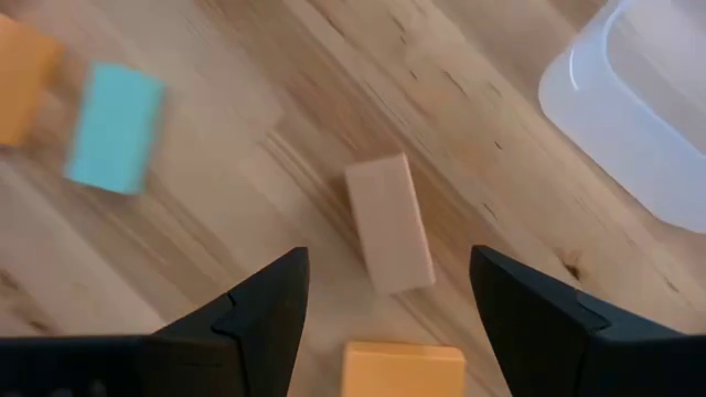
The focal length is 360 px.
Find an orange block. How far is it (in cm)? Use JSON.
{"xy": [405, 371], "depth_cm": 18.5}
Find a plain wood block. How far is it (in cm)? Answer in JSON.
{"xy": [388, 224], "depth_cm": 17.1}
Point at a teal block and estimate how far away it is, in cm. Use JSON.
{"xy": [114, 128], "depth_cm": 17.9}
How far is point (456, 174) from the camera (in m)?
0.195
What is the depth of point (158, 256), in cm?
19.6
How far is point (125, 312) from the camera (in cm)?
19.8
